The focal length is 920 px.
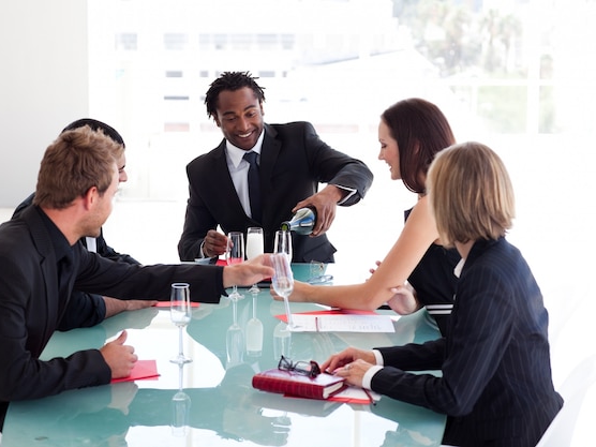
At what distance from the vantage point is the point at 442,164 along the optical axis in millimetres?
2211

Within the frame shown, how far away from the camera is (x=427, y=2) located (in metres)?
14.0

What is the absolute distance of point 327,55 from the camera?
12.4 metres

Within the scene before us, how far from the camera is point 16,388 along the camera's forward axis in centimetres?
216

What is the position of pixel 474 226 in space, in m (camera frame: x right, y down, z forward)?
(0.42, 0.01, 2.19)

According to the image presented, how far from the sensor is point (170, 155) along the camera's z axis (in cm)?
1123

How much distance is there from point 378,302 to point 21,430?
134cm

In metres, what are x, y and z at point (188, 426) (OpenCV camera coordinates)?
(-0.25, 0.45, 2.06)

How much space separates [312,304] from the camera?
3.26 m

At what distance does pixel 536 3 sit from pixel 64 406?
10.8 metres

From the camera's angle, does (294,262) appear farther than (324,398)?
Yes

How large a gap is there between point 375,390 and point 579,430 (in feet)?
7.10

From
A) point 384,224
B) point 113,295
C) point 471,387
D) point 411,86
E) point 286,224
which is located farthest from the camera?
point 411,86

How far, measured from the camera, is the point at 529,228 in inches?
355

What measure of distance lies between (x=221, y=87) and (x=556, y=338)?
1.93m

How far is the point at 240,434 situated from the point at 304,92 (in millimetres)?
10032

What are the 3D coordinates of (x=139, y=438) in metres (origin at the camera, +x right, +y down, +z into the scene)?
(-0.34, 0.46, 1.97)

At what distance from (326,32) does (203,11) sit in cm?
162

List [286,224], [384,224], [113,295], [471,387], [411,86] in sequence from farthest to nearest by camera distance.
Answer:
1. [411,86]
2. [384,224]
3. [286,224]
4. [113,295]
5. [471,387]

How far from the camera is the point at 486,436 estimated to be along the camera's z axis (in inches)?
85.9

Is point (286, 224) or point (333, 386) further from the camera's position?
point (286, 224)

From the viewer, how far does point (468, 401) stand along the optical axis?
6.84 ft

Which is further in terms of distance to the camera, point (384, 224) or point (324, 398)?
point (384, 224)
